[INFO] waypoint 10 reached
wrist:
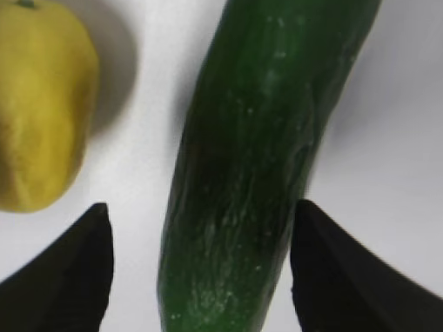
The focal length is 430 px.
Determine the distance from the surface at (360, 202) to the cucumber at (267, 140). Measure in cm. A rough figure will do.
7 centimeters
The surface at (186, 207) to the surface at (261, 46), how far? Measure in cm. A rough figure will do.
5 centimeters
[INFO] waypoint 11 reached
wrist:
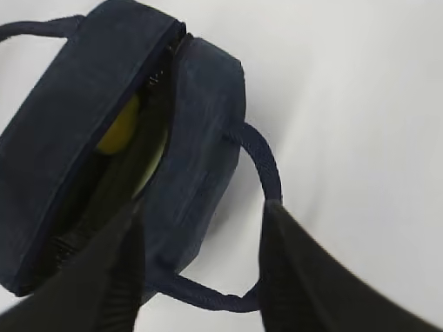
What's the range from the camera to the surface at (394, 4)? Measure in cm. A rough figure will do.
48 centimeters
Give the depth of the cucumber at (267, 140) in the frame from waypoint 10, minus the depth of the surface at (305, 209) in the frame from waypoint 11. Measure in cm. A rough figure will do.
-35 centimeters
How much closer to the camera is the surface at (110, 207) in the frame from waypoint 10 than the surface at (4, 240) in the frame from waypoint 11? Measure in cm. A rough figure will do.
9 centimeters
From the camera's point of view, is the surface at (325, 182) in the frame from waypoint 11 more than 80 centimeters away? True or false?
false
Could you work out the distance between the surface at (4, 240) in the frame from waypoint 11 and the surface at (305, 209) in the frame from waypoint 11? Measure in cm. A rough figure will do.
29 centimeters
